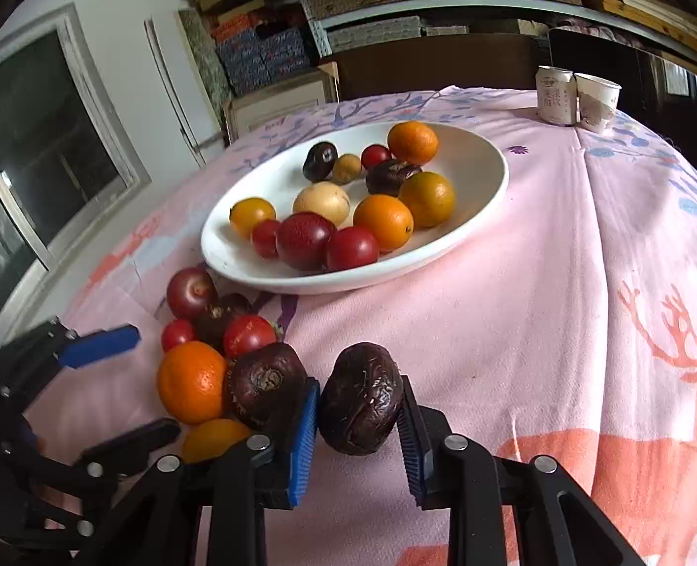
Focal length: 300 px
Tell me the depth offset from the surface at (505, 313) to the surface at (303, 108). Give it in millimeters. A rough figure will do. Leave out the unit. 1060
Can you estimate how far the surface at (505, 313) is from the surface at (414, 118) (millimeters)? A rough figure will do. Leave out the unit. 400
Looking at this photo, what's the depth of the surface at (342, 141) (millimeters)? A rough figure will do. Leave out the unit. 326
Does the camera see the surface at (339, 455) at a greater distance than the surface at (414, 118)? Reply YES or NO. NO
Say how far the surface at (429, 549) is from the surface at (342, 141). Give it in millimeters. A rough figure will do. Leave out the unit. 363
